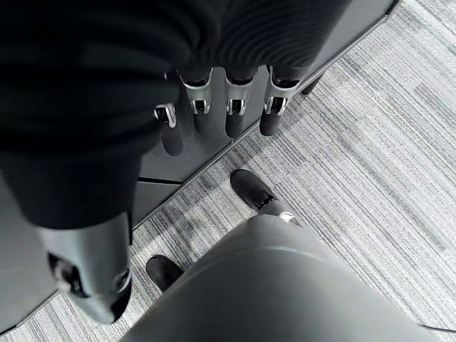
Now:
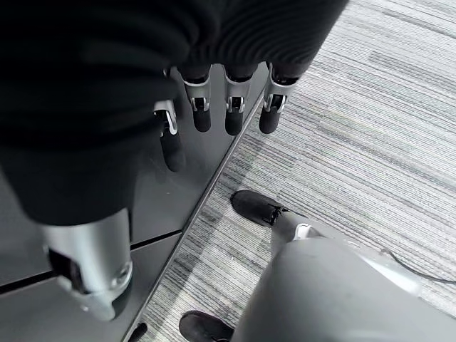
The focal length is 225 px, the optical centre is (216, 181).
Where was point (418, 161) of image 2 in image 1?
[415, 202]
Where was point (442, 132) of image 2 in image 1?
[449, 185]
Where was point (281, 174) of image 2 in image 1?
[286, 168]
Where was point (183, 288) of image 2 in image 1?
[161, 234]
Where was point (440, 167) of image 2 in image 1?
[431, 215]
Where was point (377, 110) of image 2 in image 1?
[399, 141]
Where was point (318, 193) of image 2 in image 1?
[312, 197]
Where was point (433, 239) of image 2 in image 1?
[395, 273]
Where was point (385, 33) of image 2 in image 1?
[441, 70]
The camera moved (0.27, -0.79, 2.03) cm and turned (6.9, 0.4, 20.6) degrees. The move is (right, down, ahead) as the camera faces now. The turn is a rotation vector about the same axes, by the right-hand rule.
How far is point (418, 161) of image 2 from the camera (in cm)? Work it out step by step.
In image 1: (415, 202)
Lens distortion: small
With the camera's turn undone = (415, 202) rotated by (-6.9, -0.4, -20.6) degrees = (412, 158)
Shift in x = 412 − 418 = -6 px, too small to triangulate
Depth by eye ≈ 50.5 cm
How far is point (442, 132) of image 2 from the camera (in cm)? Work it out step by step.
In image 1: (449, 185)
Lens distortion: small
With the camera's turn undone = (449, 185) rotated by (-6.9, -0.4, -20.6) degrees = (434, 131)
Shift in x = 434 − 442 = -8 px, too small to triangulate
Depth by eye ≈ 50.3 cm
